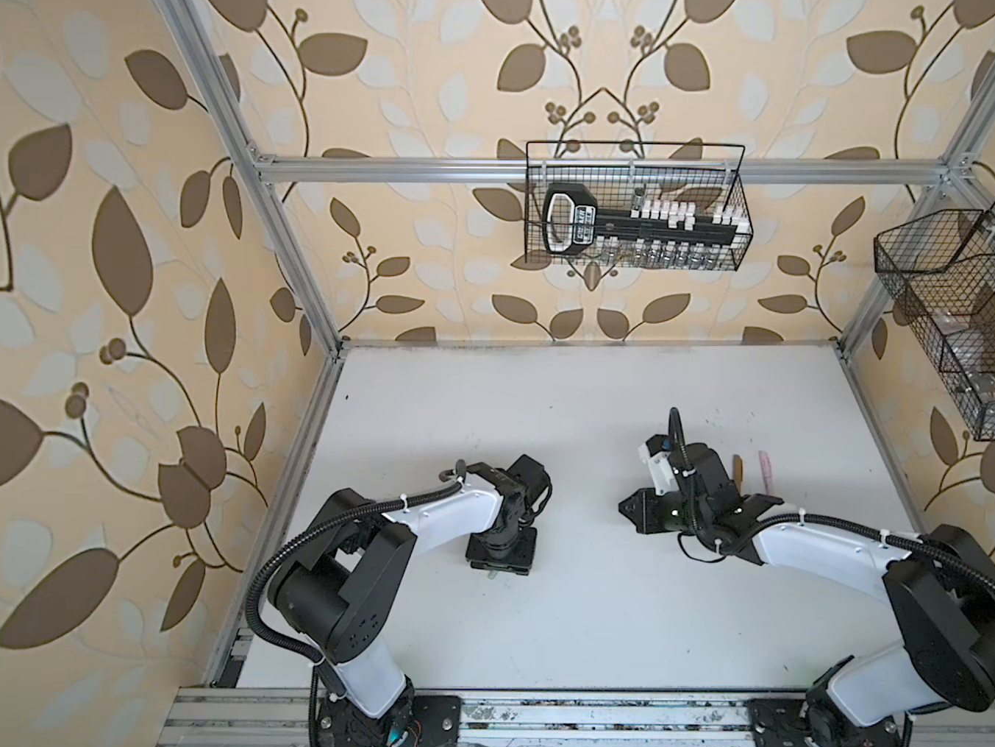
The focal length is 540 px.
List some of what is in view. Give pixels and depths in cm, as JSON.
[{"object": "aluminium base rail", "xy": [541, 745], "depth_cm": 74.0}]
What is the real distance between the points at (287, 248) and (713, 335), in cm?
90.9
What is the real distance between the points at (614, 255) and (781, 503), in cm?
46.6
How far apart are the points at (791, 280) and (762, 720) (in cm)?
80.6
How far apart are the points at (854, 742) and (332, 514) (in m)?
0.659
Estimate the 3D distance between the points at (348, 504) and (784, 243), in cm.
93.8
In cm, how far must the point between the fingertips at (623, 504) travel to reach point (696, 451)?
21.1
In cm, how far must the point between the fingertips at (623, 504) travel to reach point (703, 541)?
21.9
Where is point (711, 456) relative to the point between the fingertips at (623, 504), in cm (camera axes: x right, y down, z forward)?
9.0, -10.0, -19.6
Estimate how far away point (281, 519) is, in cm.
99.4
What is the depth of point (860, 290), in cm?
114.5
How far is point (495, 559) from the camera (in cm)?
80.6
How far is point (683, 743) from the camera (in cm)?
74.0
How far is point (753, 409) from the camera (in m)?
1.111
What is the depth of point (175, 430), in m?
0.779
